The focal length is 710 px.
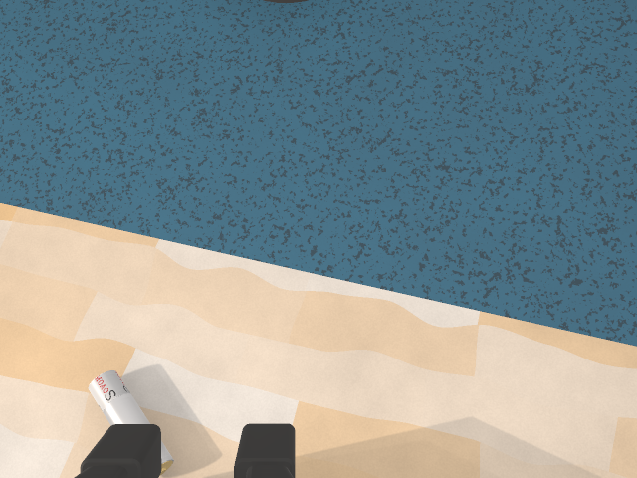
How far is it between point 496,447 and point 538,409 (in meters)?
0.025

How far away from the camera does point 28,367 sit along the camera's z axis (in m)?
0.337

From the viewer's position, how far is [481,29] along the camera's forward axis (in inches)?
15.24

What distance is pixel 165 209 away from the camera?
1.192ft

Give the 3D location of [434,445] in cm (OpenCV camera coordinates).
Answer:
(4.9, 8.8, 30.4)

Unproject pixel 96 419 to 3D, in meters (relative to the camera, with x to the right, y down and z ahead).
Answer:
(-0.101, 0.082, 0.324)

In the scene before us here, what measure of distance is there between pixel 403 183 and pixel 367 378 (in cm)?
9.9

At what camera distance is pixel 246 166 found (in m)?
0.368

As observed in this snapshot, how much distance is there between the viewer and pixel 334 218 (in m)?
0.351

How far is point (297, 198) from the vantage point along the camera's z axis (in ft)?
1.174

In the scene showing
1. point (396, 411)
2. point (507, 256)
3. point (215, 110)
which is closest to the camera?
point (396, 411)

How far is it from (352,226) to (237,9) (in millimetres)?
154

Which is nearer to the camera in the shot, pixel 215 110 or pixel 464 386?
pixel 464 386

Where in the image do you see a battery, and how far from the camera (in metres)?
(121, 406), 0.310 metres

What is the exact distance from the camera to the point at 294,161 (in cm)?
36.7

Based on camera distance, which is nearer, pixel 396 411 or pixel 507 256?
pixel 396 411

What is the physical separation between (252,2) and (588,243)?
22.8 cm

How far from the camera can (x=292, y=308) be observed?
335 millimetres
